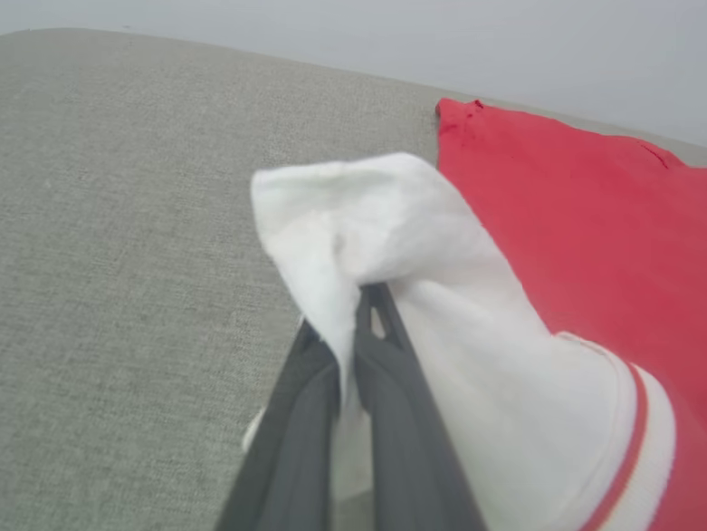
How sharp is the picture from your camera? It is rather soft, with the gripper fingers at the bottom looking blurry.
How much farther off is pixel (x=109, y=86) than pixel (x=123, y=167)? 70 mm
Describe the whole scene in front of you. My dark gripper fingers are at a piece of white fabric that has a red stripe near one edge. A red piece of fabric lies to the right on a grey, textured surface. Beyond the surface is a plain pale area.
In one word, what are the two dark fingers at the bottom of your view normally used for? Grasping
